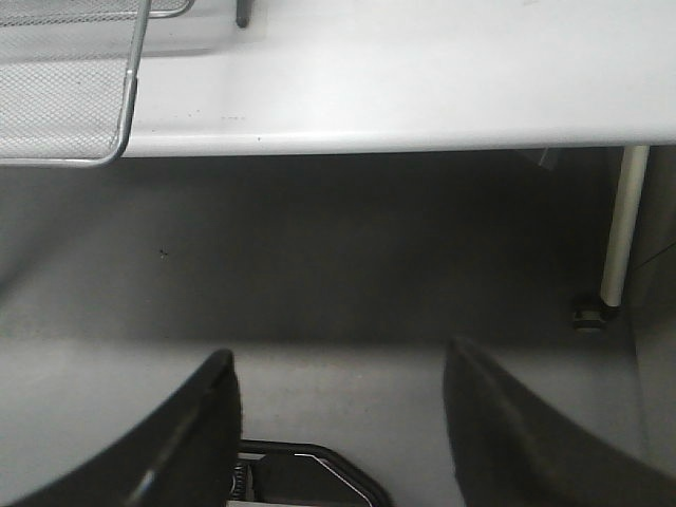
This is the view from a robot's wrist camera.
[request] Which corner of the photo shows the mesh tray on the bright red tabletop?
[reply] The mesh tray is in the top left corner, but the tabletop is white, not bright red.
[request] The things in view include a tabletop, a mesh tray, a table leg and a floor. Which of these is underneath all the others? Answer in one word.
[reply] Floor
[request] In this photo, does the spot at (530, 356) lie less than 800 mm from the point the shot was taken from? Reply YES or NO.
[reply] NO
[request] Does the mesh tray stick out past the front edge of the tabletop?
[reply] Yes, part of the mesh tray hangs over the front edge of the tabletop.
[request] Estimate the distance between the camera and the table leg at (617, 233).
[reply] 785 mm
